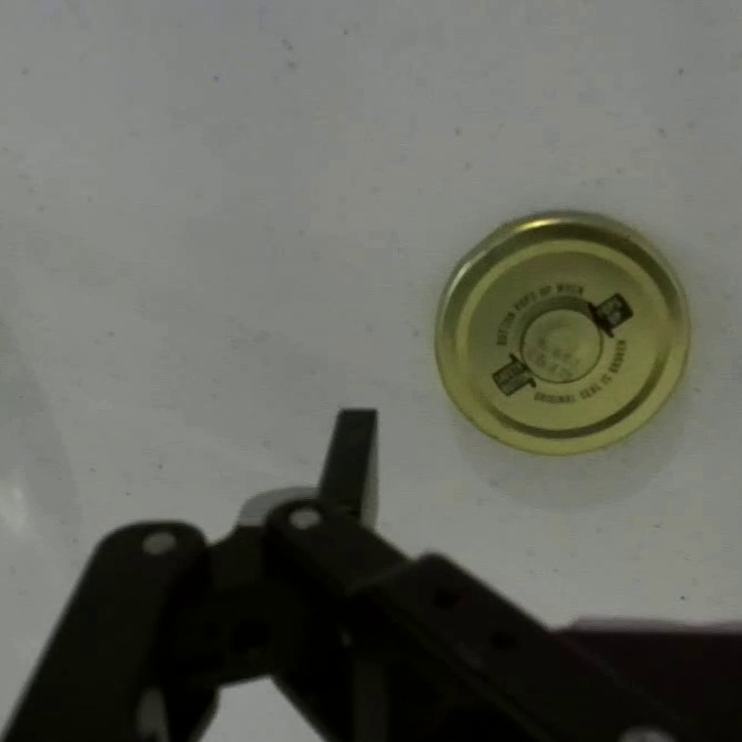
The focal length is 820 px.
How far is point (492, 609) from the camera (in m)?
0.09
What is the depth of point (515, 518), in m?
0.24
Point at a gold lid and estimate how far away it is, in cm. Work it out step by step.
Location: (565, 325)
Edges: (436, 333), (689, 333)
Apparent size = 689 − 436 = 253 px
True size ≈ 6.4 cm
Distance from the camera = focal length × true size / apparent size = 820 × 6.4 / 253 = 20.7 cm
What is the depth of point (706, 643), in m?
0.09
